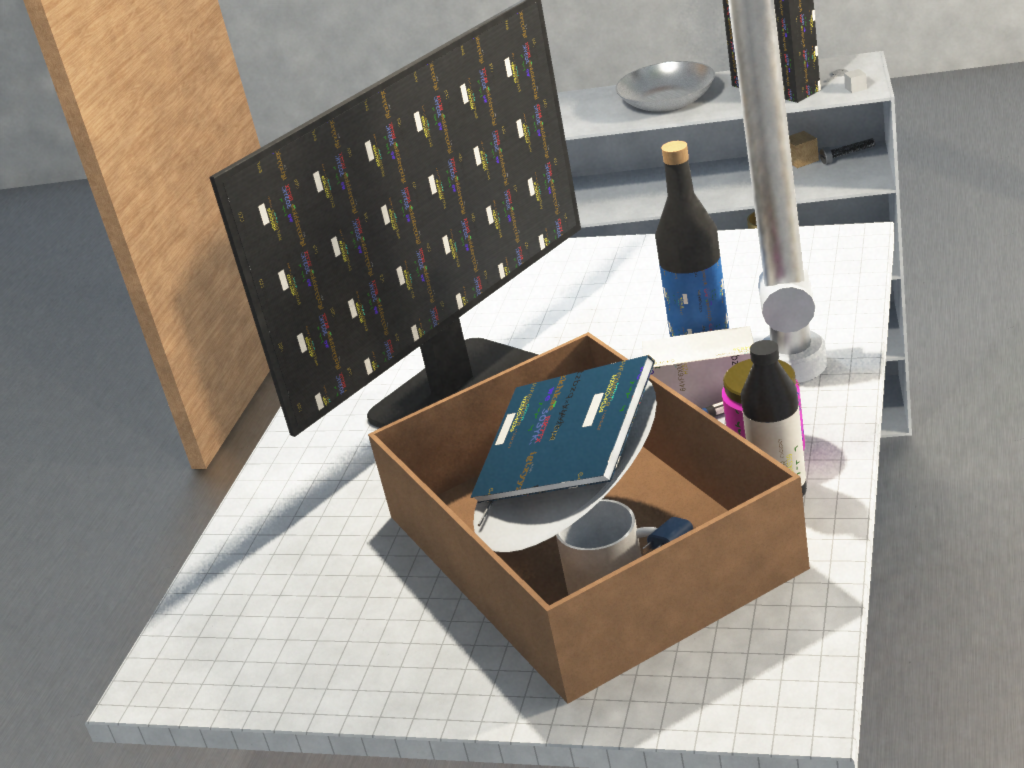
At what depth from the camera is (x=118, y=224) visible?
9.684 feet

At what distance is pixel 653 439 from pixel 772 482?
0.241 m

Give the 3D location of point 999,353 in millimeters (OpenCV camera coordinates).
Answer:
(975, -61, 3093)

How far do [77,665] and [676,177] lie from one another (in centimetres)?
156.6

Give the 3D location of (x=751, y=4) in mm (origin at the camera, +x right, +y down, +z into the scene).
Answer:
(257, -407, 1658)

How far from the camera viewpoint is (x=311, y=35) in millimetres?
4432

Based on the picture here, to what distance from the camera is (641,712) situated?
148.0 centimetres

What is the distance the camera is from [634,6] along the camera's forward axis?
428.1cm

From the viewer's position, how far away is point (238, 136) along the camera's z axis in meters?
3.432

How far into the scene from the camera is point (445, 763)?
7.956 ft

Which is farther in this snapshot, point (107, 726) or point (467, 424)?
point (467, 424)

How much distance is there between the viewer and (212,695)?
161.2cm

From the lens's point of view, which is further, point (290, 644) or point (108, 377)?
point (108, 377)

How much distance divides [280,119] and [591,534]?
10.425 ft

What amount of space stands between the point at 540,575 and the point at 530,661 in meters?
0.137

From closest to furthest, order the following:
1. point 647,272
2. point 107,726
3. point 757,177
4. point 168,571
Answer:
point 107,726
point 757,177
point 647,272
point 168,571

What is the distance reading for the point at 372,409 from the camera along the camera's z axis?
2.008 meters
